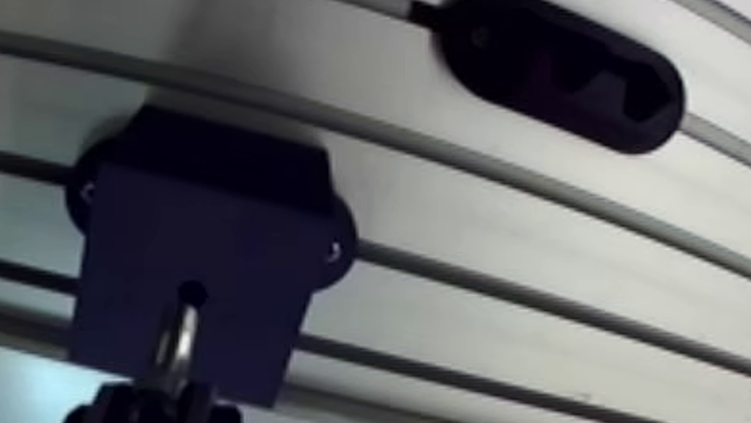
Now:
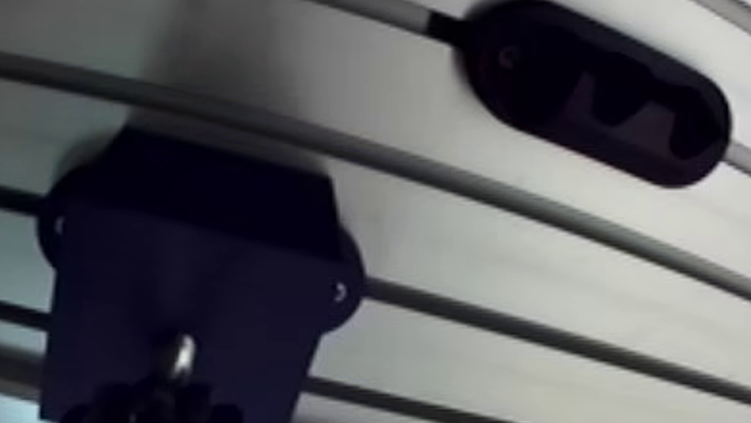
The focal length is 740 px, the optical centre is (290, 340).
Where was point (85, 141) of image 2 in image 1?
[109, 117]
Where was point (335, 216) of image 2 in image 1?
[330, 184]
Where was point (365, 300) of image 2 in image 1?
[357, 262]
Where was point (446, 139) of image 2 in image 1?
[428, 113]
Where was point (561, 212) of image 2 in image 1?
[535, 181]
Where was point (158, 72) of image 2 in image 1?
[175, 55]
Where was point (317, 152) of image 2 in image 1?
[314, 126]
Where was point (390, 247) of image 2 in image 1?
[380, 212]
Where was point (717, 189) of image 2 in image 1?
[677, 157]
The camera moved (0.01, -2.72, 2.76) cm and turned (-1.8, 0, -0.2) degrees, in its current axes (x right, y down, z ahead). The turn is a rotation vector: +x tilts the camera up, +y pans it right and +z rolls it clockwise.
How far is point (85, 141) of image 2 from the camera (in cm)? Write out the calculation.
Match in image 1: (109, 117)
Lens distortion: too large to triangulate
Depth: about 24.3 cm
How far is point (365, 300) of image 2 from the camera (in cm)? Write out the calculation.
Match in image 1: (357, 262)
Lens distortion: small
Corrected for the turn = (357, 262) rotated by (1.8, 0, 0.2) degrees = (358, 239)
Parallax in y = 239 - 300 = -61 px
Pixels from centre = 239 - 340 = -101 px
Depth = (focal length * move down - pixels from centre * move ahead) / parallax = (740 * (-2.72) - (-101) * 2.76) / (-61) = (-2012.8 - (-278.76)) / (-61) = -1734.04 / (-61) = 28.4 cm
